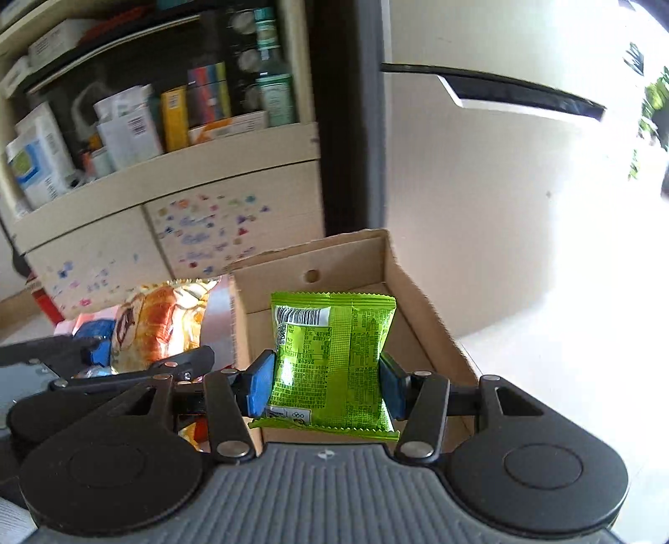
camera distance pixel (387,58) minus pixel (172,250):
-175 millimetres
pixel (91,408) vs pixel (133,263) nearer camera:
pixel (91,408)
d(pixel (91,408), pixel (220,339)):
295 millimetres
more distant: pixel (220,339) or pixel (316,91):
pixel (316,91)
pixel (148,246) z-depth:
427 millimetres
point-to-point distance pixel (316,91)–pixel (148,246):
367 millimetres
